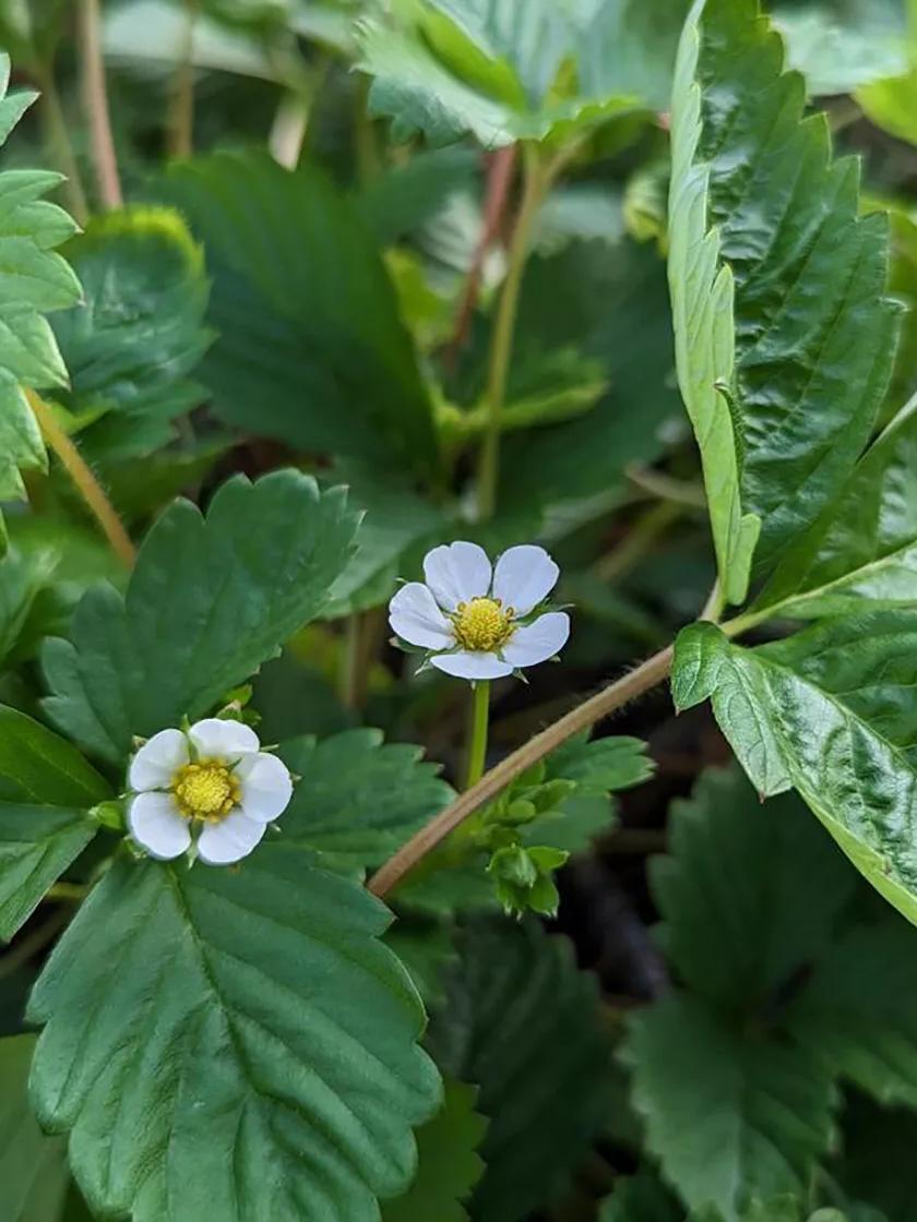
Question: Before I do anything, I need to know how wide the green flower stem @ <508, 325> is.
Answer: 0.2 cm

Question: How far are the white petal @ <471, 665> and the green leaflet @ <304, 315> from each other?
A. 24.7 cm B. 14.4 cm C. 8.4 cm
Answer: C. 8.4 cm

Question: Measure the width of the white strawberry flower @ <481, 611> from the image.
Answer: 1.7 cm

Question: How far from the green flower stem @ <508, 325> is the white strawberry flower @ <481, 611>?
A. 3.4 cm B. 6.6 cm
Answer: B. 6.6 cm

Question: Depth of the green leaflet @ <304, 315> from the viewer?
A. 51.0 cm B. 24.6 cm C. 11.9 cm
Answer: B. 24.6 cm

